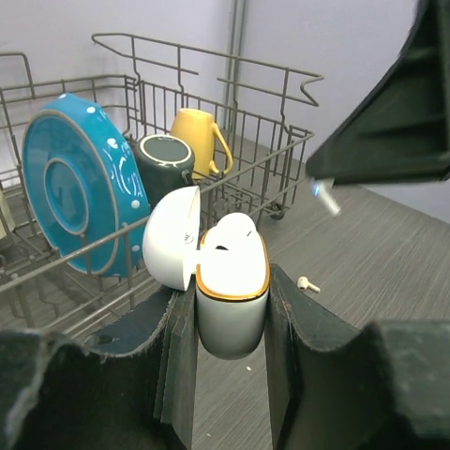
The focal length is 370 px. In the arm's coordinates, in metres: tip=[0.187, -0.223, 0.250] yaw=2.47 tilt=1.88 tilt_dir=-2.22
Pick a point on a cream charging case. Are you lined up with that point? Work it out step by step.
Cream charging case: pixel (230, 264)
Where the gripper would land if it went straight down: (231, 272)
Error right in the image ≈ -0.002 m
Error up in the image ≈ -0.028 m (measured in the arm's xy plane; from this camera angle, the point appears above the landing spot)
Image right, in the arm's axes = (cos(yaw), sin(yaw)) = (cos(2.47), sin(2.47)) = (-0.783, 0.622)
Image up, in the arm's axes = (-sin(yaw), cos(yaw)) = (-0.622, -0.783)
Move = error right × image right + error up × image up = -0.002 × (-0.783, 0.622) + (-0.028) × (-0.622, -0.783) = (0.019, 0.021) m
Goal = tip + move = (0.187, -0.223) + (0.019, 0.021) = (0.206, -0.202) m
Distance to move = √(0.019² + 0.021²) = 0.028 m
Lined up (within 0.02 m)? 0.028 ≥ 0.02, so no
